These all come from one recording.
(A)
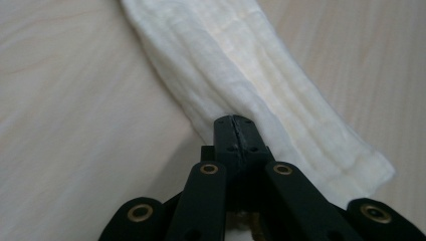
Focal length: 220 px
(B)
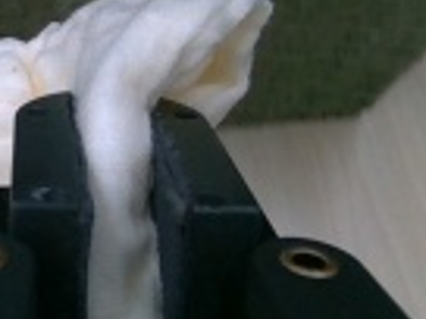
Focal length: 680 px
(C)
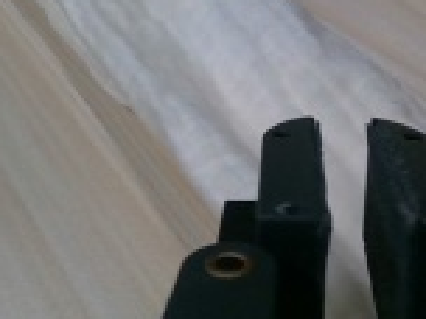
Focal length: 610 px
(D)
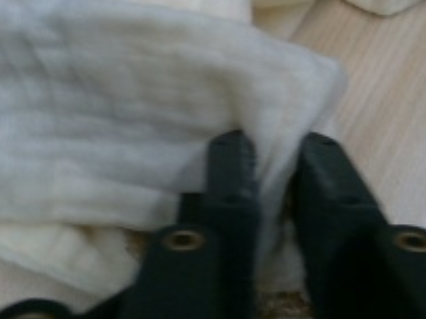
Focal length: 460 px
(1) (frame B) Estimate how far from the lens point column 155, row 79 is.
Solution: about 10 centimetres
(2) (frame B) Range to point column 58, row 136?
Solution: about 9 centimetres
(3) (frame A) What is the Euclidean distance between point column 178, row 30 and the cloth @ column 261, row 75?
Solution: about 5 centimetres
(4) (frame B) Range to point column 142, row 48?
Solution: about 10 centimetres
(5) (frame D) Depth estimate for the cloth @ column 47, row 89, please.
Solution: about 10 centimetres
